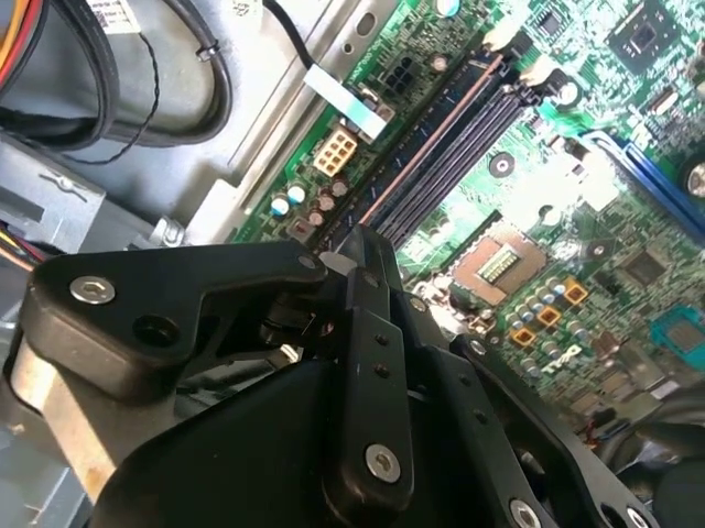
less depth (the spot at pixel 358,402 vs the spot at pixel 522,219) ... the spot at pixel 358,402
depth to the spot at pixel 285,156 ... 20.4 centimetres
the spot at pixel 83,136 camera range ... 17.5 centimetres
